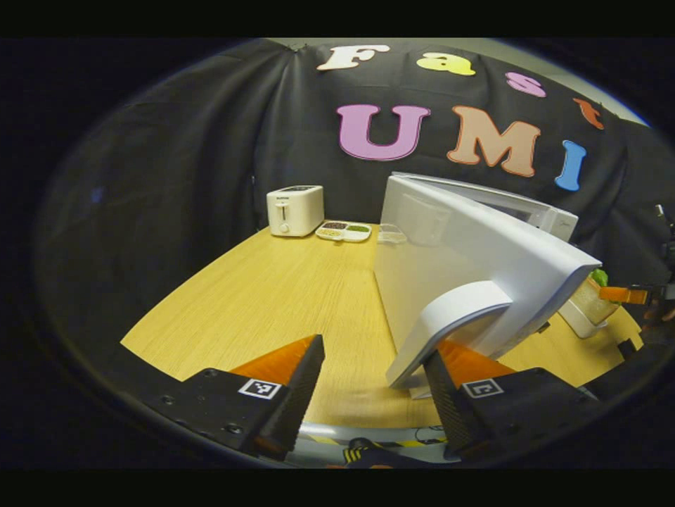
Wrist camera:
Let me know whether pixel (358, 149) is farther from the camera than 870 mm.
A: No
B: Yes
A
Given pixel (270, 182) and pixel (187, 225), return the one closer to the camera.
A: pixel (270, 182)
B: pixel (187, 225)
B
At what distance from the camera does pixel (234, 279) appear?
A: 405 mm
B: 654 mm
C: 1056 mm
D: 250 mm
A
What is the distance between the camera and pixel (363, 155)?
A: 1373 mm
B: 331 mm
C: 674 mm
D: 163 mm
C
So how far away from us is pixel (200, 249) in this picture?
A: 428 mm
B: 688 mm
B
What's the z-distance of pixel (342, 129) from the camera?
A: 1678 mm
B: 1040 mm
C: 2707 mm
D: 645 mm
D
